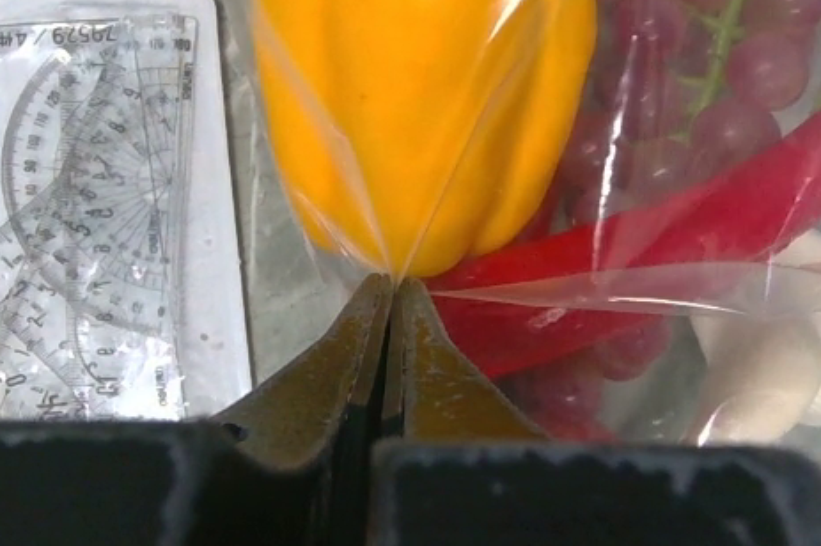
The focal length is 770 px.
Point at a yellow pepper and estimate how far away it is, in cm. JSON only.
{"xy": [422, 20], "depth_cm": 13.7}
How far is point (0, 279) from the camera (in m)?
0.212
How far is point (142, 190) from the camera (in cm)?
21.2
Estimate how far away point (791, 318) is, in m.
0.214
